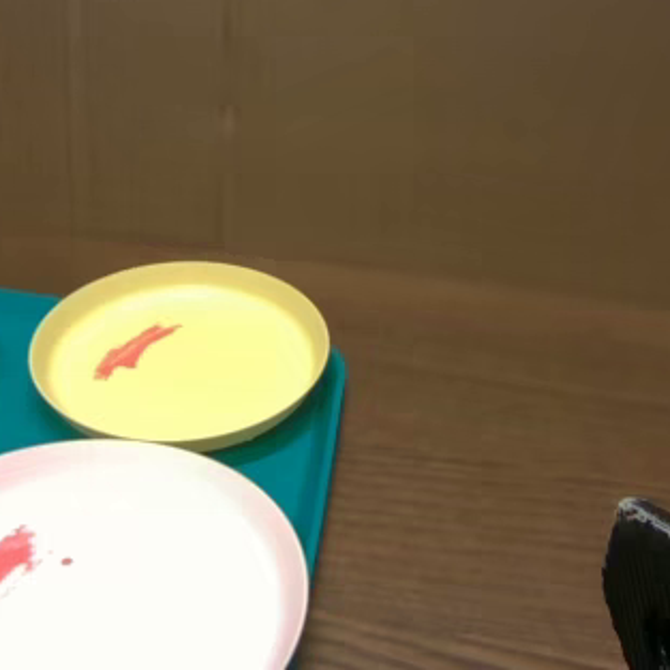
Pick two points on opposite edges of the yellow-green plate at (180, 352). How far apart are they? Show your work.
True size ≈ 18.1 cm
Edges: (37, 329), (319, 374)
Apparent size = √((319 − 37)² + (374 − 329)²) = 286 px
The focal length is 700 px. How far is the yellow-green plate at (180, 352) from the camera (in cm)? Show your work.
Depth = focal length × true size ÷ apparent size = 700 × 18.1 ÷ 286 = 44.3 cm
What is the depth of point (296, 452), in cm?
38.5
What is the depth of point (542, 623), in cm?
29.6
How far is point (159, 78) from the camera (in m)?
0.606
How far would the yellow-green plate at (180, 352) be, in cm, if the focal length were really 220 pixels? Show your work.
Depth = focal length × true size ÷ apparent size = 220 × 18.1 ÷ 286 = 13.9 cm
